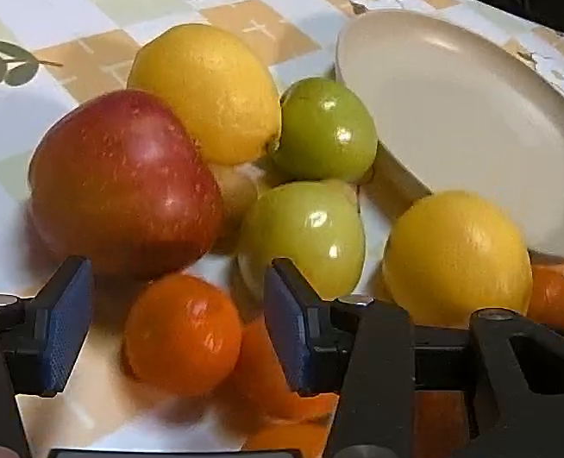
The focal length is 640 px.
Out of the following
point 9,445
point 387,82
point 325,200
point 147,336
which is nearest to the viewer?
point 9,445

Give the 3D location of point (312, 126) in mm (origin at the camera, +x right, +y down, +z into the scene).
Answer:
(13, -42, 264)

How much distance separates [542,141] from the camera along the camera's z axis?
1.324ft

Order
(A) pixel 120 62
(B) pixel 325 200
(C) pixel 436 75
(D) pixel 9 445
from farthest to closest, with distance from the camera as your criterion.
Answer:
1. (C) pixel 436 75
2. (A) pixel 120 62
3. (B) pixel 325 200
4. (D) pixel 9 445

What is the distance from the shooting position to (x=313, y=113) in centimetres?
26.5

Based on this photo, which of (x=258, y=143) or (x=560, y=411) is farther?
(x=258, y=143)

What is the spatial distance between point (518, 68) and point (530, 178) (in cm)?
9.1

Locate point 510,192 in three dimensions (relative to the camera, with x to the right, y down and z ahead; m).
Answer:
(0.130, -0.017, 0.351)

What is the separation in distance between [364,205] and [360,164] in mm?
30

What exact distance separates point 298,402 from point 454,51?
0.297m

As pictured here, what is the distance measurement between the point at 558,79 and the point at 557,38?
10.6 cm

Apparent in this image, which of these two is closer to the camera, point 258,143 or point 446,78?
point 258,143

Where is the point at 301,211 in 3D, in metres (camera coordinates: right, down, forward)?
(0.006, -0.006, 0.215)

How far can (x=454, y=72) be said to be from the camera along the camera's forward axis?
410 mm

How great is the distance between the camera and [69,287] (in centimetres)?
12.4

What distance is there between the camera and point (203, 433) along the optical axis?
0.649ft

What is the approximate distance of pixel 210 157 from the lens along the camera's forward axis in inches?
9.57

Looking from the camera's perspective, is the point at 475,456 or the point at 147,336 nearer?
the point at 475,456

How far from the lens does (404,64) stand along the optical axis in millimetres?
385

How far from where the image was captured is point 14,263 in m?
0.207

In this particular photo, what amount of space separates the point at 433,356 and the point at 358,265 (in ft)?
0.396

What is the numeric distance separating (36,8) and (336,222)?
196 mm

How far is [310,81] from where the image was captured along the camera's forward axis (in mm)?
272
